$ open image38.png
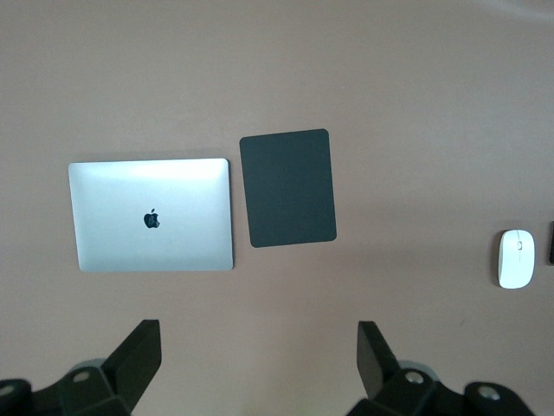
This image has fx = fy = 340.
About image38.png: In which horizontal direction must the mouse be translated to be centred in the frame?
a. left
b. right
a. left
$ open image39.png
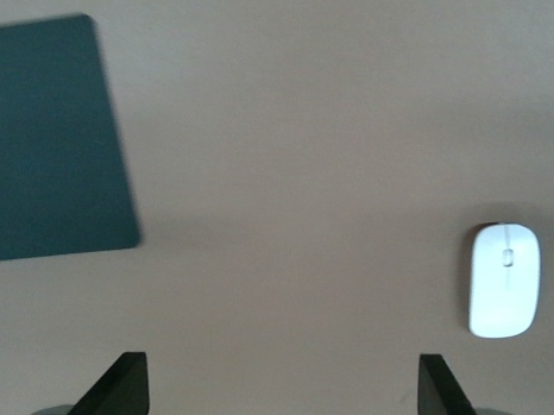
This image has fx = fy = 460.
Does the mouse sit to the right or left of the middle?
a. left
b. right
b. right
